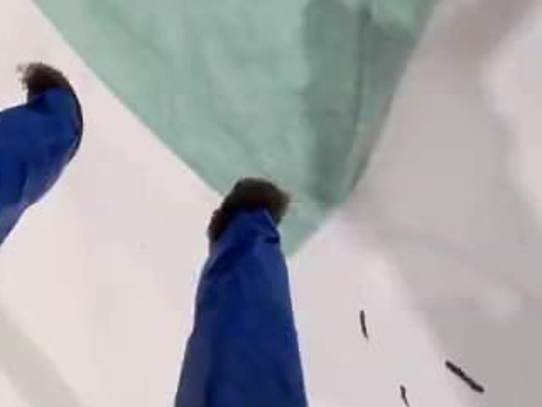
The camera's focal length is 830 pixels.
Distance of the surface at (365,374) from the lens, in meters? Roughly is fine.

0.31 meters

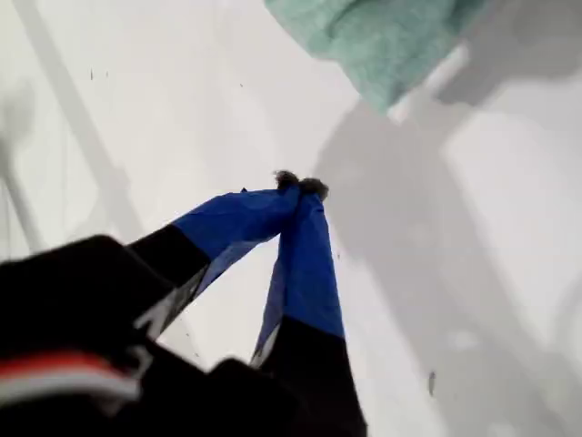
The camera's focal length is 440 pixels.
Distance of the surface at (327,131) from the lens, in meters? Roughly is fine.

0.20 meters

